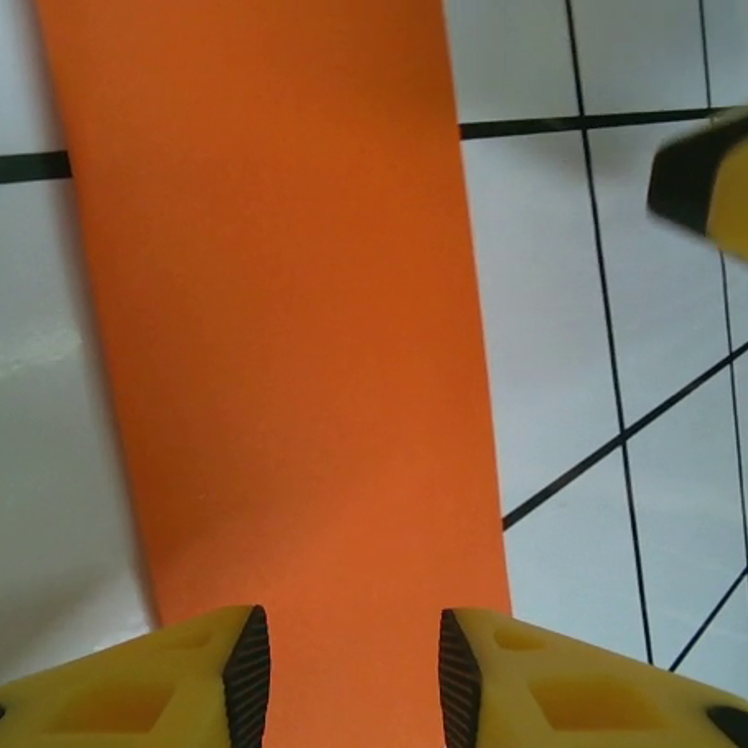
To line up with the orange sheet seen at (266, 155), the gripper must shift left.
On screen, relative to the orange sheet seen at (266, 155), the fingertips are lower.
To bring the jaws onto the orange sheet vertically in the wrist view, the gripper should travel 2.3 inches up.
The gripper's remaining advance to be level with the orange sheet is 2.4 inches.
